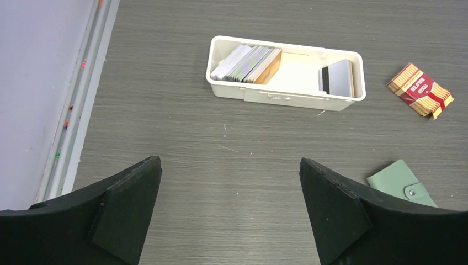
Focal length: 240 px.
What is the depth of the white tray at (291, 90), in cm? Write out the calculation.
True span ≈ 27.1 cm
Edge pixels: (207, 65), (364, 84)
Span in pixels = √((364 − 207)² + (84 − 65)²) = 158 px
Depth = focal length × true span ÷ span in pixels = 240 × 27.1 ÷ 158 = 41.2 cm
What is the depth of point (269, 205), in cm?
39.2
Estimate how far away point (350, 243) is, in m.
0.09
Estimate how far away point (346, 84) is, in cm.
42.9
